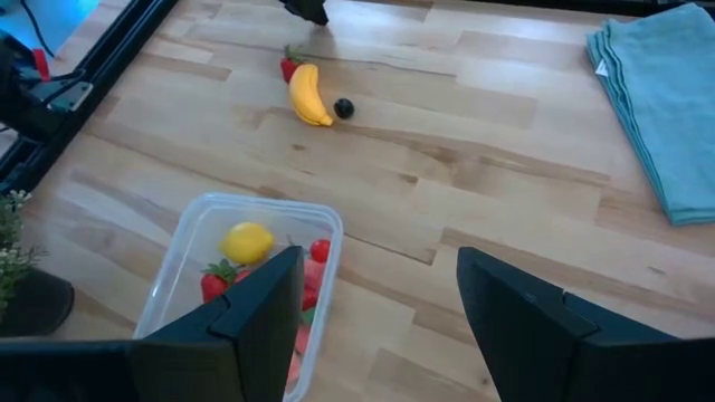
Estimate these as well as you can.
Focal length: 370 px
### The small dark round berry at pixel <343, 106> or the red strawberry at pixel <314, 268> — which is the hand nearer to?
Looks like the red strawberry.

### I need the distance from the fingertips to the banana.
About 36.4 centimeters straight-line.

